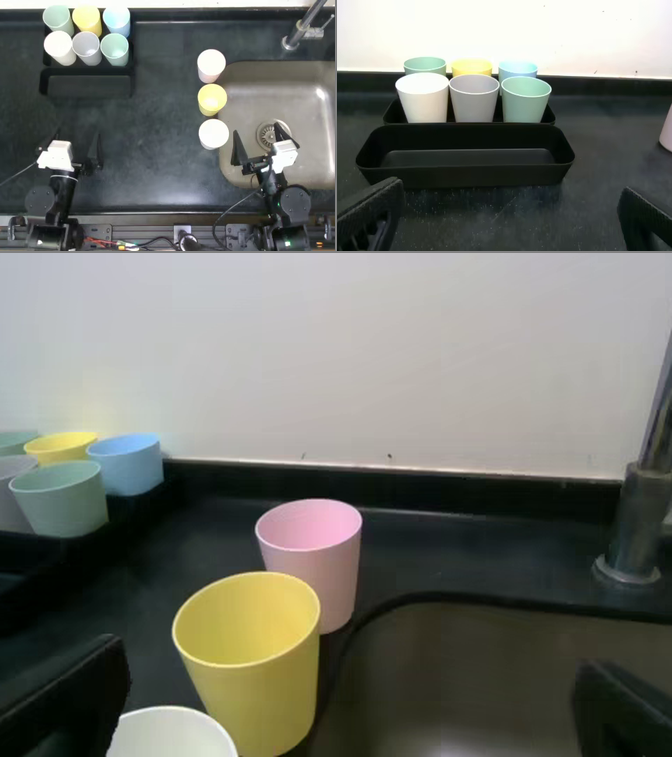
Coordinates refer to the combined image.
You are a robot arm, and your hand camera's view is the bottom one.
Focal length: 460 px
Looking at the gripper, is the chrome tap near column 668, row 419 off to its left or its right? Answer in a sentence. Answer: To grasp the chrome tap near column 668, row 419, the jaws have to slide right.
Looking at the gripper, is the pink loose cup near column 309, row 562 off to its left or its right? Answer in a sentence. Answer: To grasp the pink loose cup near column 309, row 562, the jaws have to slide left.
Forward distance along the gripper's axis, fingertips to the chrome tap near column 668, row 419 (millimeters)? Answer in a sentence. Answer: The approach depth from the fingertips to the chrome tap near column 668, row 419 is about 274 millimeters.
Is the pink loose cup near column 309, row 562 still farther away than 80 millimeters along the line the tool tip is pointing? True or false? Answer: True
